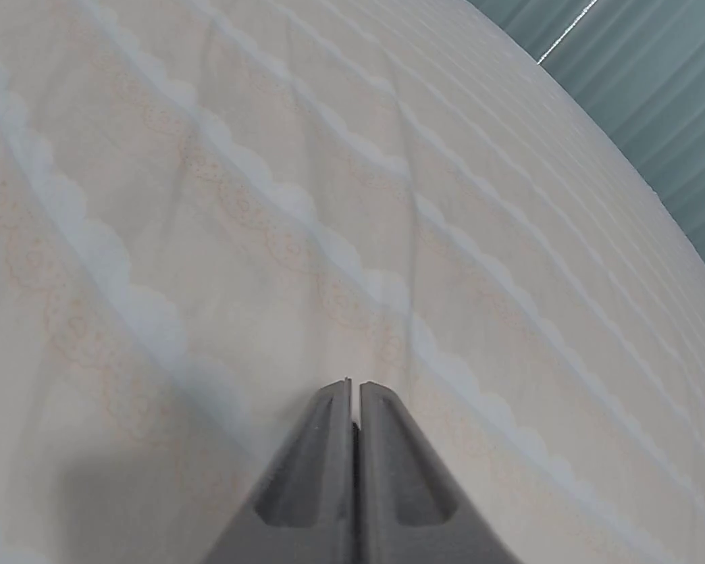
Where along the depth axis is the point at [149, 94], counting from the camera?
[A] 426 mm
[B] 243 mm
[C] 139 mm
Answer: [C]
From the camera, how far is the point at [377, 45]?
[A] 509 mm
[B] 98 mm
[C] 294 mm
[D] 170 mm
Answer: [C]
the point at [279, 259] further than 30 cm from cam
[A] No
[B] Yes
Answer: [A]
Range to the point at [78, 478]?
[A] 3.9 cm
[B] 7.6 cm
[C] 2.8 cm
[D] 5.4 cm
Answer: [B]
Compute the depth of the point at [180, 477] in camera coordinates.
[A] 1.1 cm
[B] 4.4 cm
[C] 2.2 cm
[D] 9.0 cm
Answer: [D]
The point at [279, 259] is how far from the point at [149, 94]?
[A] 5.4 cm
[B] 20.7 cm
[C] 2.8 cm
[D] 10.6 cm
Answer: [D]
